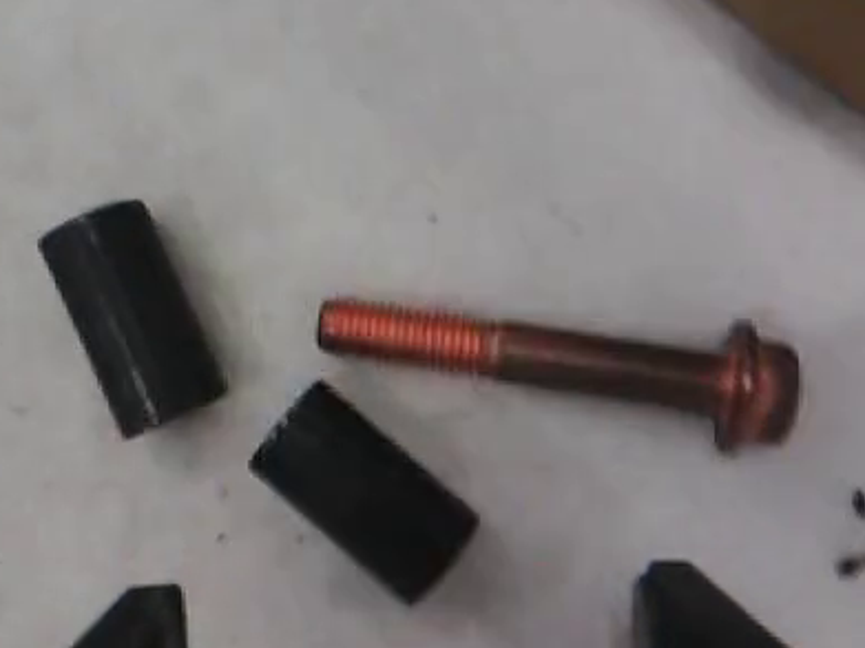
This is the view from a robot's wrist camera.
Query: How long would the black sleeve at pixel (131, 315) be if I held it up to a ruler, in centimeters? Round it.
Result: I'd say 3 cm.
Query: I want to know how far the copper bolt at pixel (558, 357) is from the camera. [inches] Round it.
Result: The copper bolt at pixel (558, 357) sits about 6 in away.
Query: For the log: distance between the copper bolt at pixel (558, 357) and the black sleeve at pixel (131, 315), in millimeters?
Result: roughly 62 mm
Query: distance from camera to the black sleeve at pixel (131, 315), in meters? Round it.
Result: Looks like 0.15 m.
